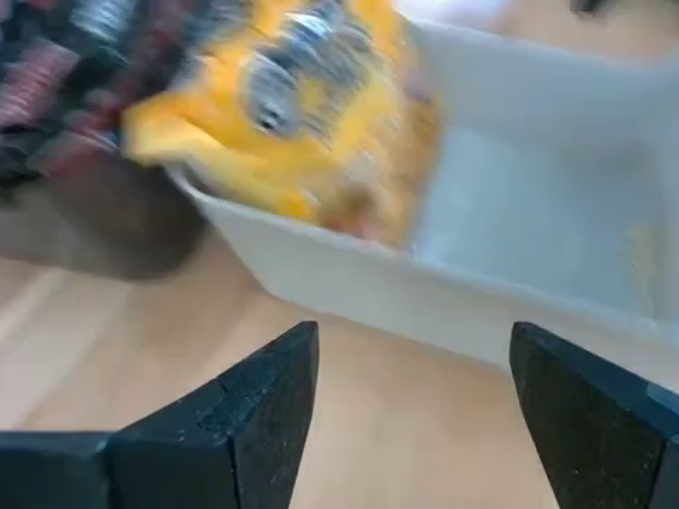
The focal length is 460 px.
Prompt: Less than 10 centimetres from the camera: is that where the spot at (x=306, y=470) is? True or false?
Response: false

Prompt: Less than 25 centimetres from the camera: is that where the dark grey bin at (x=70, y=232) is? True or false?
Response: true

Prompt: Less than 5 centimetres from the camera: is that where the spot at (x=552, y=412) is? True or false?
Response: false

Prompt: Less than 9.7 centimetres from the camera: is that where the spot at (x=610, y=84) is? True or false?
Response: false

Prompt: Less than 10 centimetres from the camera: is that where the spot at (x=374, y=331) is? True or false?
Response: false

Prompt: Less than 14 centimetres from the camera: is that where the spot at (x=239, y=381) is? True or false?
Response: true

